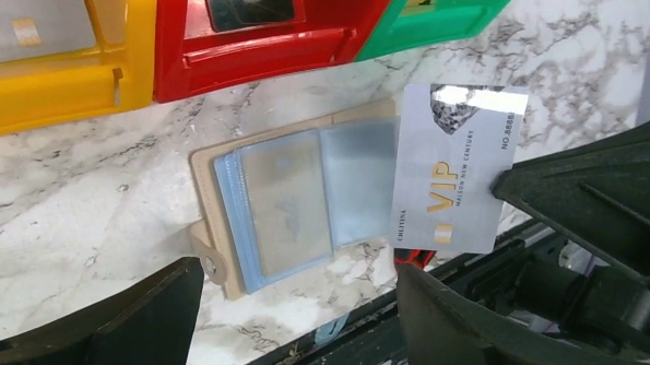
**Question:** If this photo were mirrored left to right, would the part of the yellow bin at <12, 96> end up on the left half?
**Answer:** no

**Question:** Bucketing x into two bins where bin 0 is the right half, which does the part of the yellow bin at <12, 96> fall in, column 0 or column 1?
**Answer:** column 1

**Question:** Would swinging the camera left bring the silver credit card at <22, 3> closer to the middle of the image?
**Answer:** yes

